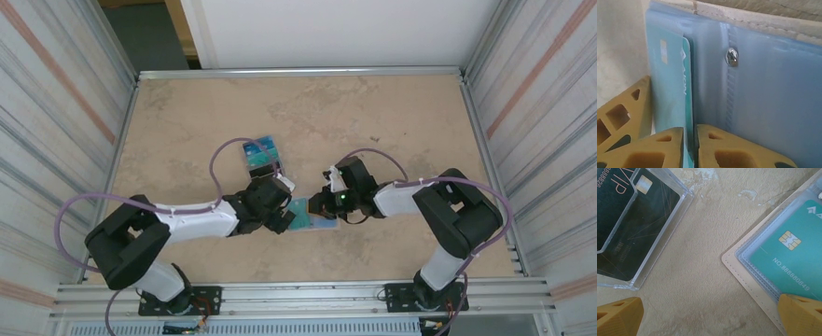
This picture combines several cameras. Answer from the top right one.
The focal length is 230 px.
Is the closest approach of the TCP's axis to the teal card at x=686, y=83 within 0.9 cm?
nope

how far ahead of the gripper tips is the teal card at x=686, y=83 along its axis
Approximately 0.9 cm.

